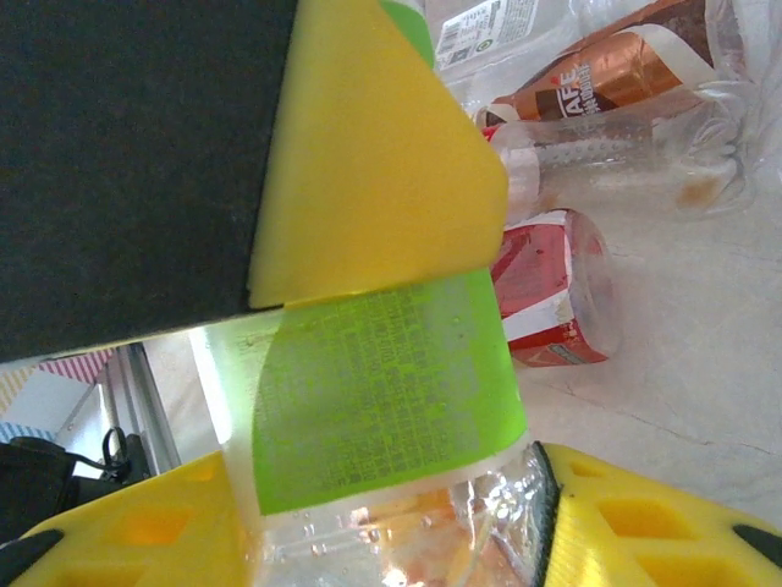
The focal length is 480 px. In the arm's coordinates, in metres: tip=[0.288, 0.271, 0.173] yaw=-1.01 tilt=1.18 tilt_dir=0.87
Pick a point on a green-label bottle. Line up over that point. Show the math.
Green-label bottle: at (379, 404)
Going straight down, the gripper lands at: (392, 476)
Gap right in the image ≈ 0.018 m (as if seen from straight overhead; perspective puts the point's pixel left of the landing spot)
Gap up in the image ≈ 0.002 m
Image right, in the arm's axes = (cos(yaw), sin(yaw)) = (cos(-1.01), sin(-1.01)) = (0.532, -0.847)
Image up, in the arm's axes = (-sin(yaw), cos(yaw)) = (0.847, 0.532)
Move = gap right · image right + gap up · image up = 0.018 · (0.532, -0.847) + 0.002 · (0.847, 0.532) = (0.011, -0.014) m
Goal = tip + move = (0.288, 0.271) + (0.011, -0.014) = (0.299, 0.257) m
Distance to move = √(0.011² + (-0.014)²) = 0.018 m
Lined up before the move (within 0.02 m)? 0.018 < 0.02, so yes
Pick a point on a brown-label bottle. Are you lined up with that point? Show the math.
Brown-label bottle: at (612, 61)
Going straight down, the gripper lands at: (392, 476)
Gap right in the image ≈ 0.072 m
Gap up in the image ≈ 0.214 m
Image right, in the arm's axes = (cos(yaw), sin(yaw)) = (cos(-1.01), sin(-1.01)) = (0.532, -0.847)
Image up, in the arm's axes = (-sin(yaw), cos(yaw)) = (0.847, 0.532)
Move = gap right · image right + gap up · image up = 0.072 · (0.532, -0.847) + 0.214 · (0.847, 0.532) = (0.220, 0.053) m
Goal = tip + move = (0.288, 0.271) + (0.220, 0.053) = (0.508, 0.324) m
Distance to move = √(0.220² + 0.053²) = 0.226 m
Lined up (within 0.02 m)? 0.226 ≥ 0.02, so no
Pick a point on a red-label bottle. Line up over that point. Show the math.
Red-label bottle: at (551, 295)
Going straight down, the gripper lands at: (392, 476)
Gap right in the image ≈ 0.013 m
Gap up in the image ≈ 0.092 m
Image right, in the arm's axes = (cos(yaw), sin(yaw)) = (cos(-1.01), sin(-1.01)) = (0.532, -0.847)
Image up, in the arm's axes = (-sin(yaw), cos(yaw)) = (0.847, 0.532)
Move = gap right · image right + gap up · image up = 0.013 · (0.532, -0.847) + 0.092 · (0.847, 0.532) = (0.085, 0.038) m
Goal = tip + move = (0.288, 0.271) + (0.085, 0.038) = (0.373, 0.309) m
Distance to move = √(0.085² + 0.038²) = 0.093 m
Lined up before the move (within 0.02 m)? 0.093 ≥ 0.02, so no
